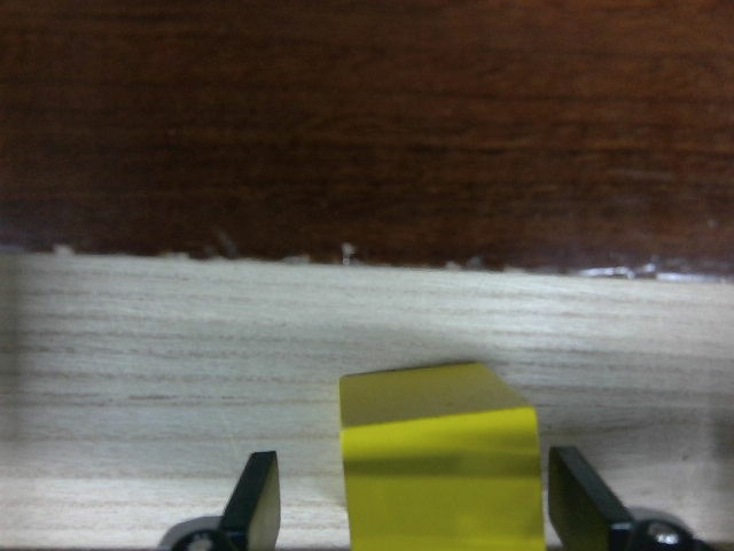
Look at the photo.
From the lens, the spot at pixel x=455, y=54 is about 9.1 cm away.
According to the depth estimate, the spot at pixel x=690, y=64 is 9.4 cm from the camera.
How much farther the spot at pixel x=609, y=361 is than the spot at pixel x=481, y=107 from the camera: 9.7 cm.
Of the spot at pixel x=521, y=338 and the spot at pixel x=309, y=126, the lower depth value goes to the spot at pixel x=309, y=126.
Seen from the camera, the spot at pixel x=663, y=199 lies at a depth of 9.4 cm.
